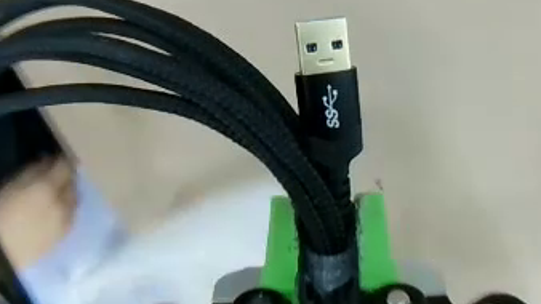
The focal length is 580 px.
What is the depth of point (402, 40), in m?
0.352
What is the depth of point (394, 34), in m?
0.351
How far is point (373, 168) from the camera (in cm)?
39.6
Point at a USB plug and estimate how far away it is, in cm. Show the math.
Location: (325, 82)
Opposite edges: (320, 19), (338, 198)
Size in the image = sqrt((338 - 320)^2 + (198 - 19)^2) = 180 px
Actual size ≈ 4.4 cm
Depth = focal length * actual size / size in the image = 580 * 4.4 / 180 = 14.2 cm
